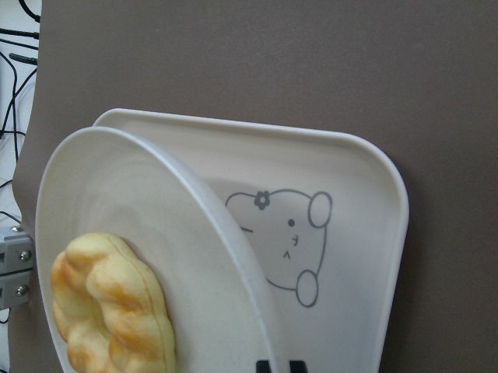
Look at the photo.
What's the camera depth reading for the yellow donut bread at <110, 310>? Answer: about 18.6 centimetres
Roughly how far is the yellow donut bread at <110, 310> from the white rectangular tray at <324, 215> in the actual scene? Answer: about 12.0 centimetres
